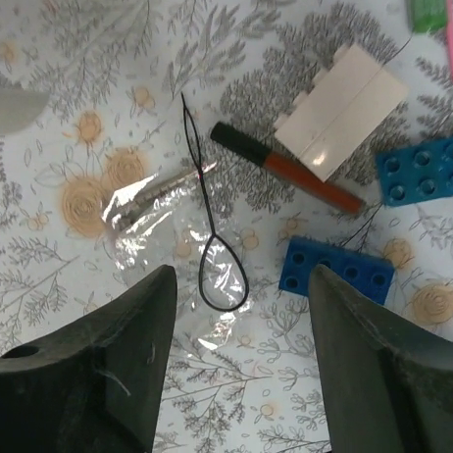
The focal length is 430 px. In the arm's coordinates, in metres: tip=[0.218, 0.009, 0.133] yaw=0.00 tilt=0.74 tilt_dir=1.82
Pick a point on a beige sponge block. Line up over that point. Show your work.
Beige sponge block: pixel (341, 109)
Going straight down, the gripper lands at: (288, 218)
Error right in the image ≈ 0.032 m
Error up in the image ≈ 0.065 m
Image right, in the arm's axes = (cos(yaw), sin(yaw)) = (cos(0.00), sin(0.00)) = (1.000, 0.000)
Image up, in the arm's axes = (-sin(yaw), cos(yaw)) = (0.000, 1.000)
Move = error right * image right + error up * image up = 0.032 * (1.000, 0.000) + 0.065 * (0.000, 1.000) = (0.032, 0.065) m
Goal = tip + move = (0.218, 0.009) + (0.032, 0.065) = (0.250, 0.074) m
Length of the move = sqrt(0.032^2 + 0.065^2) = 0.072 m
Lined up already (within 0.02 m)? 0.072 >= 0.02, so no
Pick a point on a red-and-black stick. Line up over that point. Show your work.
Red-and-black stick: pixel (285, 169)
Going straight down, the gripper lands at: (288, 218)
Error right in the image ≈ -0.001 m
Error up in the image ≈ 0.033 m
Image right, in the arm's axes = (cos(yaw), sin(yaw)) = (cos(0.00), sin(0.00)) = (1.000, 0.000)
Image up, in the arm's axes = (-sin(yaw), cos(yaw)) = (0.000, 1.000)
Move = error right * image right + error up * image up = -0.001 * (1.000, 0.000) + 0.033 * (0.000, 1.000) = (-0.001, 0.033) m
Goal = tip + move = (0.218, 0.009) + (-0.001, 0.033) = (0.217, 0.042) m
Length of the move = sqrt((-0.001)^2 + 0.033^2) = 0.033 m
Lined up already (within 0.02 m)? 0.033 >= 0.02, so no
